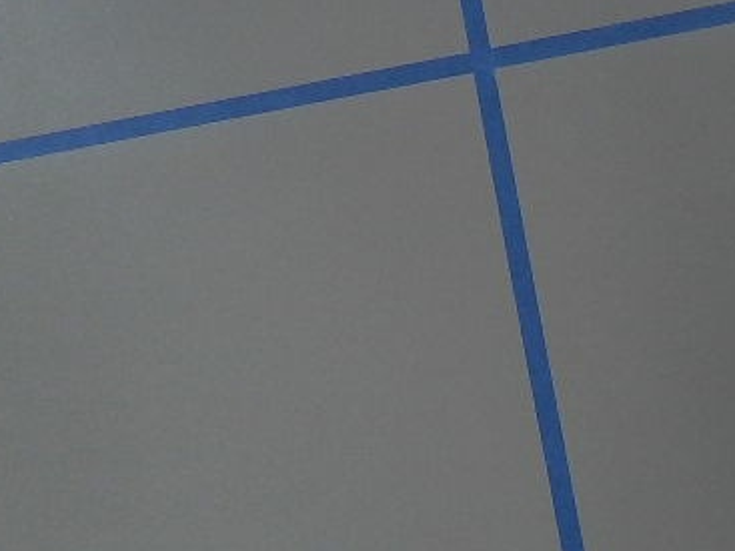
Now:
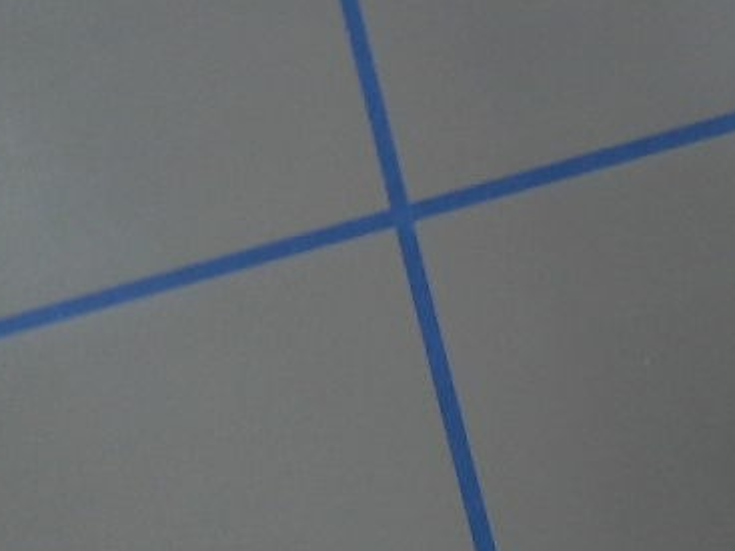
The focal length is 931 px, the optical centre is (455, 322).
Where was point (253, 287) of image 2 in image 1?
[311, 126]
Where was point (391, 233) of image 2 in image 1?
[469, 79]
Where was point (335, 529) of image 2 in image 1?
[387, 398]
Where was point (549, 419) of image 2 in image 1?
[631, 297]
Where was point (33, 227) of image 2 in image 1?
[67, 40]
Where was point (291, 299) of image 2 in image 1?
[353, 143]
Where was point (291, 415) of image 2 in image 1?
[346, 271]
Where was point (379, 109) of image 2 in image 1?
out of view
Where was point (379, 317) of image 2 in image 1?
[450, 170]
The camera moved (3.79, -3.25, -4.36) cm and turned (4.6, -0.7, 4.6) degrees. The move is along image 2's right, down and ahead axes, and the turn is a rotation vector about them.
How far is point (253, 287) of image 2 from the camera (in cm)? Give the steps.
Same point in image 1: (311, 126)
Lens distortion: small
Corrected for the turn = (311, 126) rotated by (-4.6, 0.7, -4.6) degrees = (312, 215)
Shift in y = 215 - 287 = -72 px
Pixels from centre = 215 - 322 = -107 px
Depth = (focal length * move down - pixels from centre * move ahead) / shift = (931 * (-3.25) - (-107) * (-4.36)) / (-72) = (-3025.75 - 466.52) / (-72) = -3492.27 / (-72) = 48.5 cm
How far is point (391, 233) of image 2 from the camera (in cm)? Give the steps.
Same point in image 1: (469, 79)
Lens distortion: small
Corrected for the turn = (469, 79) rotated by (-4.6, 0.7, -4.6) degrees = (464, 156)
Shift in y = 156 - 233 = -77 px
Pixels from centre = 156 - 322 = -166 px
Depth = (focal length * move down - pixels from centre * move ahead) / shift = (931 * (-3.25) - (-166) * (-4.36)) / (-77) = (-3025.75 - 723.76) / (-77) = -3749.51 / (-77) = 48.7 cm
